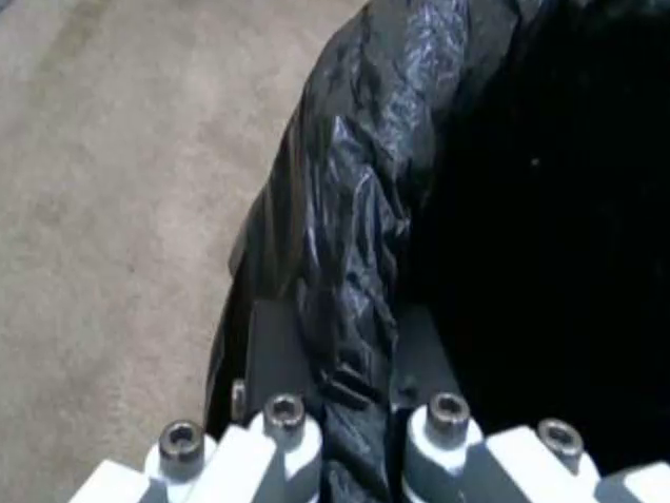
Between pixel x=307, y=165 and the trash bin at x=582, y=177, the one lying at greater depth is the trash bin at x=582, y=177.
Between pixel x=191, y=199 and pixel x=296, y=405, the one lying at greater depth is pixel x=191, y=199.
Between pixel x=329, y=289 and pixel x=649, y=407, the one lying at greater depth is pixel x=649, y=407.
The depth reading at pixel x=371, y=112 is 12.3 cm.
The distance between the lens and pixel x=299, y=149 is 12.9 cm.
